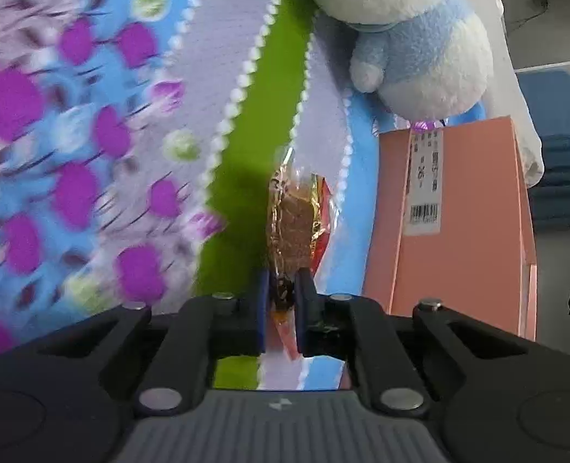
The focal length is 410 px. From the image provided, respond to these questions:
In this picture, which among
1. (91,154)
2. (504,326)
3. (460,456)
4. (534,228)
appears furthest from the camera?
(534,228)

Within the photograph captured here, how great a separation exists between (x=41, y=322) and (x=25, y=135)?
6.2 cm

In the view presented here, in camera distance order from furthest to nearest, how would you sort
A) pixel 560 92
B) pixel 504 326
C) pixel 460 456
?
1. pixel 560 92
2. pixel 504 326
3. pixel 460 456

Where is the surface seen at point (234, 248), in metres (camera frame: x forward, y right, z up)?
(0.194, -0.024, -0.008)

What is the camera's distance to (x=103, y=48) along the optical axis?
138 mm

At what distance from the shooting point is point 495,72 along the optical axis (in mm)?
654

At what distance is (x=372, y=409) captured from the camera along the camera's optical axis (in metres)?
0.065

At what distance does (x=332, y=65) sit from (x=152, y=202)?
0.182 m

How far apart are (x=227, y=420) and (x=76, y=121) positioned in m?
0.120

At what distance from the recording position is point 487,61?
0.284 metres

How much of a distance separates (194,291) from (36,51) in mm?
115

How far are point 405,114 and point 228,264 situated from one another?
206 millimetres

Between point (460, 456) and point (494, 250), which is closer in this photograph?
point (460, 456)

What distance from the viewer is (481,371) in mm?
68

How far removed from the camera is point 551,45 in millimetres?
1592

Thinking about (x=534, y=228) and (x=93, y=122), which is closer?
(x=93, y=122)

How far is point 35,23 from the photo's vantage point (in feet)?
0.365

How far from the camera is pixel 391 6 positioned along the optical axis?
0.748 ft

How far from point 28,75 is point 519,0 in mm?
2366

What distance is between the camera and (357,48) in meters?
0.280

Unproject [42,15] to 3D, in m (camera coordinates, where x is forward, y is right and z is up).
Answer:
(0.113, -0.088, 0.075)

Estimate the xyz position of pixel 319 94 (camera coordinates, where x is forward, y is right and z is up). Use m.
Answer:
(0.262, 0.023, 0.090)

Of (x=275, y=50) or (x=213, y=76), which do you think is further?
(x=275, y=50)
